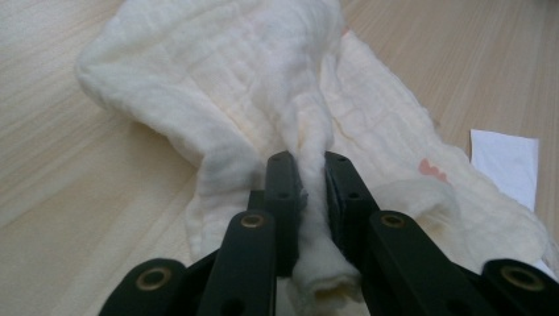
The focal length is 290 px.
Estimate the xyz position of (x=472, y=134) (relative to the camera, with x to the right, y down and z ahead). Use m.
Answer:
(0.101, -0.012, 0.149)

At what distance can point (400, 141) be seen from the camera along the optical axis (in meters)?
0.124

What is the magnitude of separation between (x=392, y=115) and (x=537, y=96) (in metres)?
0.111

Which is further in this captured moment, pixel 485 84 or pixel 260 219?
pixel 485 84

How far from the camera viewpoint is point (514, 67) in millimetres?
184

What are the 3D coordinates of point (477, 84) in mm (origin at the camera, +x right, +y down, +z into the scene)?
(118, -44, 169)

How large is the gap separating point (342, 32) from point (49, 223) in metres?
0.166

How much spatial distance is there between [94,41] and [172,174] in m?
0.062

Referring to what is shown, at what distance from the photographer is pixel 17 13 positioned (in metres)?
0.138

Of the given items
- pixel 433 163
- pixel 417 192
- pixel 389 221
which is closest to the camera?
pixel 389 221

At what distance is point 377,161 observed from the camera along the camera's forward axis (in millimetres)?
112

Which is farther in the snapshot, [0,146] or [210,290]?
[0,146]

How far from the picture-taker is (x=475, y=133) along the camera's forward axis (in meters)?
0.149

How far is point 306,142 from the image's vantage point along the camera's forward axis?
10.5 centimetres

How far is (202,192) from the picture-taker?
0.092 metres

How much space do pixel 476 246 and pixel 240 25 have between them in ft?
0.449

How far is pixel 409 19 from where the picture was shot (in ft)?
0.624
